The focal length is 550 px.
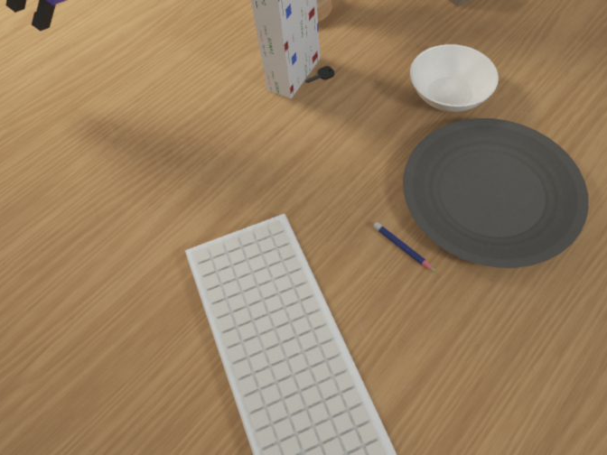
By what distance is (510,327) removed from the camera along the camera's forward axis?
1.992 ft

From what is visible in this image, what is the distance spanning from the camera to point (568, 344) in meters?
0.59

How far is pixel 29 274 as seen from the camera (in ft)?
2.27

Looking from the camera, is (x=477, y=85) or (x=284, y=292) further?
(x=477, y=85)

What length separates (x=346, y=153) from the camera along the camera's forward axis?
75.5 cm

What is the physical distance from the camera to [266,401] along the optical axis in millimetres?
571

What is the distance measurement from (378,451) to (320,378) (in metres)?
0.09

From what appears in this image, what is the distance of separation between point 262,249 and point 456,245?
23.5 cm

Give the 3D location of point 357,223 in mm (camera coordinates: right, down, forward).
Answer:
(69, -5, 695)

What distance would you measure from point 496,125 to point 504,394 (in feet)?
1.21

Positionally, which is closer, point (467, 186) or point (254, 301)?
point (254, 301)

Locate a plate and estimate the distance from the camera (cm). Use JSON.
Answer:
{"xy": [495, 192], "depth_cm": 69.9}

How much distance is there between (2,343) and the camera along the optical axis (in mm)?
648

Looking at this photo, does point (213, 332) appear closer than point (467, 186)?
Yes

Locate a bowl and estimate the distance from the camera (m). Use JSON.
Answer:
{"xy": [453, 77], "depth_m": 0.811}

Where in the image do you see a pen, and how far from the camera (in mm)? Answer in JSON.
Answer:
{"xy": [402, 246], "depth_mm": 664}

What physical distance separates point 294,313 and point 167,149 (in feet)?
1.04

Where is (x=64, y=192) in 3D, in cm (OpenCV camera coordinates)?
(-31.7, -4.6, 75.5)

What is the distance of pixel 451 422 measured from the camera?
1.836ft

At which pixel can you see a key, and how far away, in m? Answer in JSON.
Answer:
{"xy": [322, 74], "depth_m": 0.834}

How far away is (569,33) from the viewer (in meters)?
0.85
